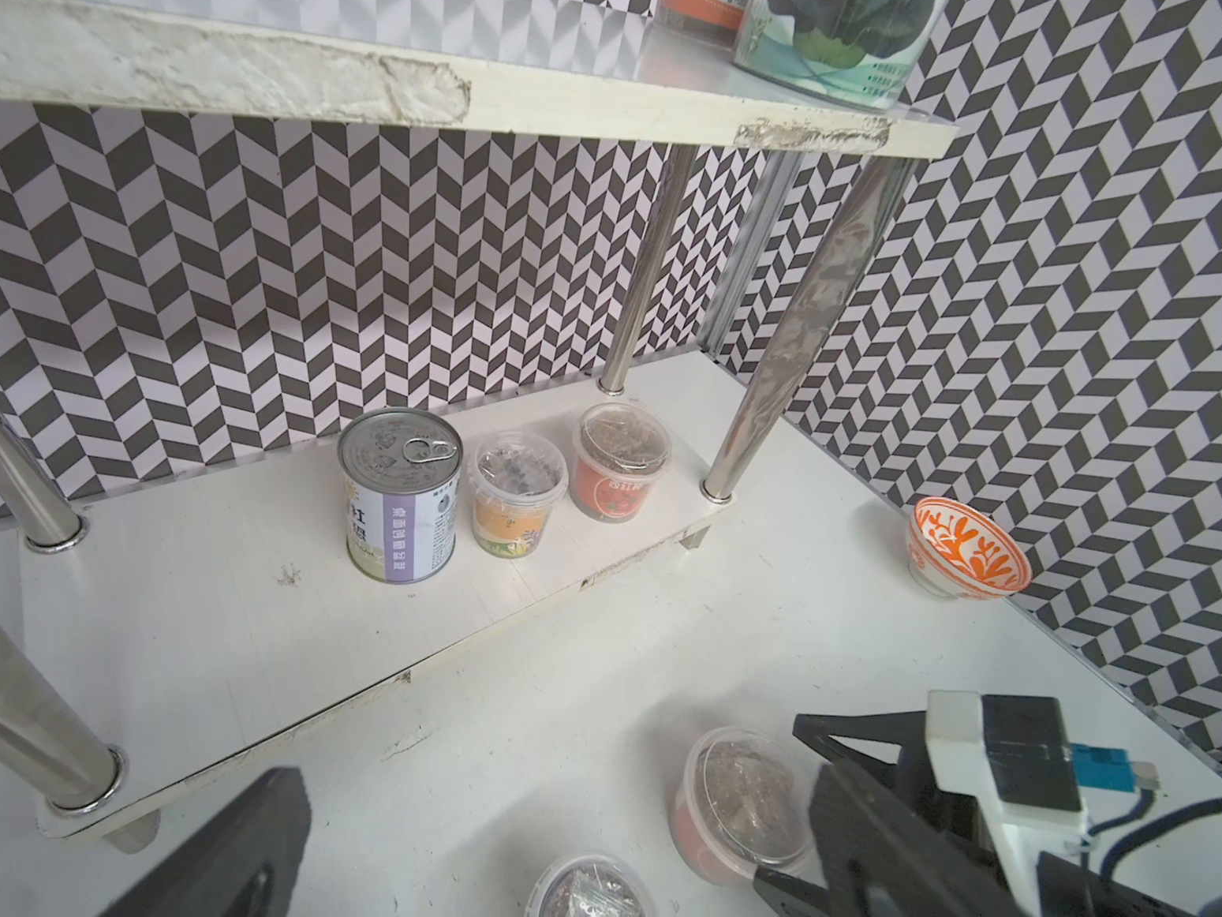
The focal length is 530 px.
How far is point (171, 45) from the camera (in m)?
0.105
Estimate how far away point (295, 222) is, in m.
0.405
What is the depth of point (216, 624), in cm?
31.0
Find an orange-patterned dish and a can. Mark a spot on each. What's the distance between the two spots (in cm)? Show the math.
Orange-patterned dish: pixel (970, 550), depth ≈ 55.5 cm
Can: pixel (397, 448), depth ≈ 32.5 cm
Offset across the image ≈ 54.4 cm
Depth offset = 55.5 − 32.5 = 23.0 cm
Straight-line distance = √(offset across the image² + depth offset²) = √(54.4² + 23.0²) = 59.1 cm
